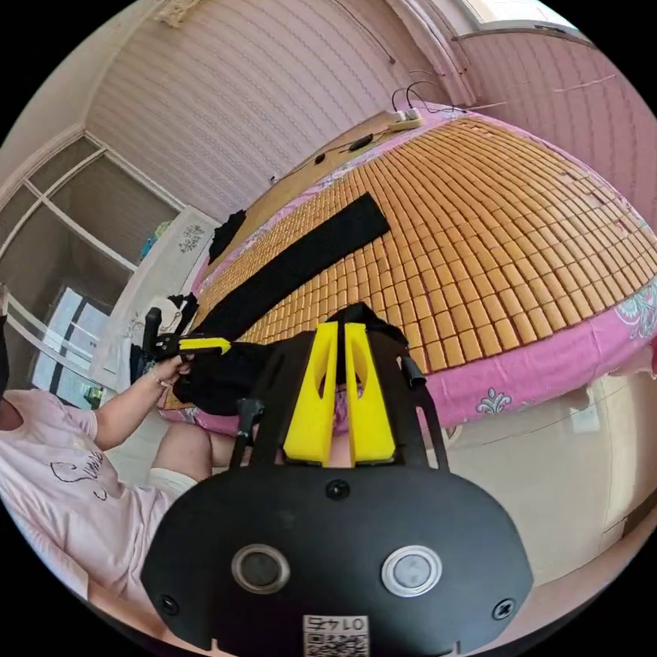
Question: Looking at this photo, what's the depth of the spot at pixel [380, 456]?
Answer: 2.2 inches

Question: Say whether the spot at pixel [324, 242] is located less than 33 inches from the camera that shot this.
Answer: yes

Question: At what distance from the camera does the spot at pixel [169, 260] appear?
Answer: 46.9 inches

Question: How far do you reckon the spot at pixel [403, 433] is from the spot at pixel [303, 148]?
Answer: 64.3 inches

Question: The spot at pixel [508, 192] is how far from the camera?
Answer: 8.1 inches

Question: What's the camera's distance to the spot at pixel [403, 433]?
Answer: 2.4 inches

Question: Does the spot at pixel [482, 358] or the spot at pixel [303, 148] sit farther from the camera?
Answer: the spot at pixel [303, 148]

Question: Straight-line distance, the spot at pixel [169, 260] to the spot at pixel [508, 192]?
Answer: 67.9 inches

